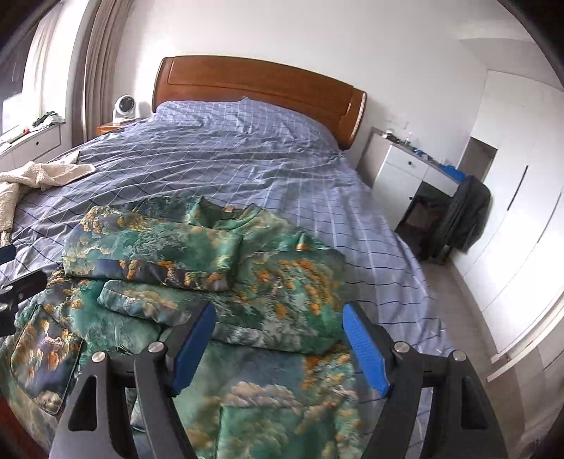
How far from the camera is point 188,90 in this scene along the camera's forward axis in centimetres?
135.9

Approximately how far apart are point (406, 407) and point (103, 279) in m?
0.383

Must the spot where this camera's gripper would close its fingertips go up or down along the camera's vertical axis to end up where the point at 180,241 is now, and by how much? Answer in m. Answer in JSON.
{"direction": "up", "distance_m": 0.042}

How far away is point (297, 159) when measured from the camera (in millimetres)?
1030

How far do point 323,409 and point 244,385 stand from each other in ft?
0.335

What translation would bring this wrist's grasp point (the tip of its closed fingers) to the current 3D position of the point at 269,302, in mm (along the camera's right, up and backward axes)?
(-14, -46, -176)

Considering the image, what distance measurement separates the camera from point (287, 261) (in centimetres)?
37.1

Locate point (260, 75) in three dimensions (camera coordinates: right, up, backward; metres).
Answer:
(-0.139, 1.328, -1.322)

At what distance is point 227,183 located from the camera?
0.655 m

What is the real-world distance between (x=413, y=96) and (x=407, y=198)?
40.19 inches

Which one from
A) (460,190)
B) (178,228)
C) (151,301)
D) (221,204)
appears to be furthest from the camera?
(460,190)

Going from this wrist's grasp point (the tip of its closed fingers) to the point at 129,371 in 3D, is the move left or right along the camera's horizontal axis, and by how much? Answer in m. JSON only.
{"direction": "left", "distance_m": 0.057}

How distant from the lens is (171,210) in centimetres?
43.0

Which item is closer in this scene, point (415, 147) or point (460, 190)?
point (460, 190)

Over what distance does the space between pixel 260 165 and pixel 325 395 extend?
2.683 ft

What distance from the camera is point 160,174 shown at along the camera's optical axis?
589mm

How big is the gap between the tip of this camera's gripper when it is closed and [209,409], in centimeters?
17.0

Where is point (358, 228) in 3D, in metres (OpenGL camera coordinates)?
(0.233, 0.046, -0.600)

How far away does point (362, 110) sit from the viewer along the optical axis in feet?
4.710

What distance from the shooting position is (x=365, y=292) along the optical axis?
0.415 metres

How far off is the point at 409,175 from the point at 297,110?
1024 mm

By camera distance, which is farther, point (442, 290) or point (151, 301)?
point (442, 290)

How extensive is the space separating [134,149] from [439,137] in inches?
99.27

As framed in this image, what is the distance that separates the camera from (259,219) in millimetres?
473

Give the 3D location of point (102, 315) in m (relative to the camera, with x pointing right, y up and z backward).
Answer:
(-0.246, -0.098, -0.218)

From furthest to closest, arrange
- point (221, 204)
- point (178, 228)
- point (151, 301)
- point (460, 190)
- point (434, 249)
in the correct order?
point (434, 249) → point (460, 190) → point (221, 204) → point (178, 228) → point (151, 301)

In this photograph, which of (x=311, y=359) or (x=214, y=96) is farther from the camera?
(x=214, y=96)
